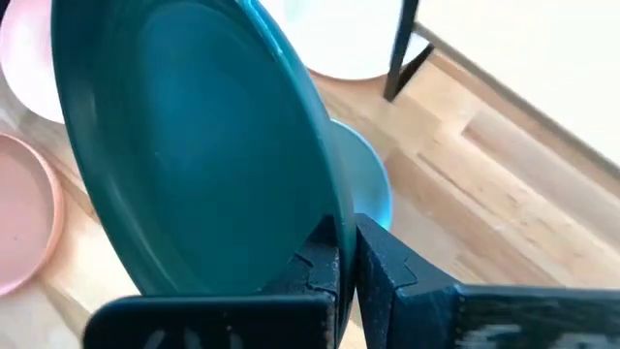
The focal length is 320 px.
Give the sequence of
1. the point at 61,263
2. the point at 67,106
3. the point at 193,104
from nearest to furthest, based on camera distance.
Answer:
the point at 193,104 < the point at 67,106 < the point at 61,263

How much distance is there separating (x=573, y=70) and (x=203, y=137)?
0.699ft

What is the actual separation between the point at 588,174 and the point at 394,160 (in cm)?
19.8

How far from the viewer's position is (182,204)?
0.165 m

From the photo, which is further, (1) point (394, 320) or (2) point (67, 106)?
(2) point (67, 106)

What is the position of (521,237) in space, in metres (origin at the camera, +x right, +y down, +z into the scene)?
(0.211, 0.064, 0.319)

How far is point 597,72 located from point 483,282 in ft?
0.714

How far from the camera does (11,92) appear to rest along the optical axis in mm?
370

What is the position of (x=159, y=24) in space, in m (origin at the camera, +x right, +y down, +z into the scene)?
(-0.070, -0.067, 0.138)

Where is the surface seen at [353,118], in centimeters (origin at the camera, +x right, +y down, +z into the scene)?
(4.0, -6.1, 34.0)

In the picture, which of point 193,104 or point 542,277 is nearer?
point 193,104

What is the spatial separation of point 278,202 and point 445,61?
29.3 cm

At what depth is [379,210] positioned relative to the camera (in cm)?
31.9

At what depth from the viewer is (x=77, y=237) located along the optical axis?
35.1cm

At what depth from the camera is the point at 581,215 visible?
0.317 metres

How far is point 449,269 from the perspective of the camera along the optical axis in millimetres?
322

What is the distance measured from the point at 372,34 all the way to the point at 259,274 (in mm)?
298

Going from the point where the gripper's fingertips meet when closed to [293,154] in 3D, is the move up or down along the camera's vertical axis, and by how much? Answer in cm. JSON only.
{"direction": "up", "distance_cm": 2.6}

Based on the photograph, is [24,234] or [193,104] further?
[24,234]

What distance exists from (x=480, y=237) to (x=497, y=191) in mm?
52

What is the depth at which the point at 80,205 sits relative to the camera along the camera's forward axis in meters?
0.354

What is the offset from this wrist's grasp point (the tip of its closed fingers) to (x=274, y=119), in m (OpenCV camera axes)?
(-0.026, -0.039, 0.009)

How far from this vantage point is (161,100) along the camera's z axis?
0.504 feet

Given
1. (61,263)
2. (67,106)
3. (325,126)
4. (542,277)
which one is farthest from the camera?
(61,263)

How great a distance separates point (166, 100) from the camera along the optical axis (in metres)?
0.152

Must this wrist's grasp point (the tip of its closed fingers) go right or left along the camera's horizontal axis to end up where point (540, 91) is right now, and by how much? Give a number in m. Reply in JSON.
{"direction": "right", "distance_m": 0.123}

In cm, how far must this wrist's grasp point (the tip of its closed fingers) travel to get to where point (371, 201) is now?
22.1
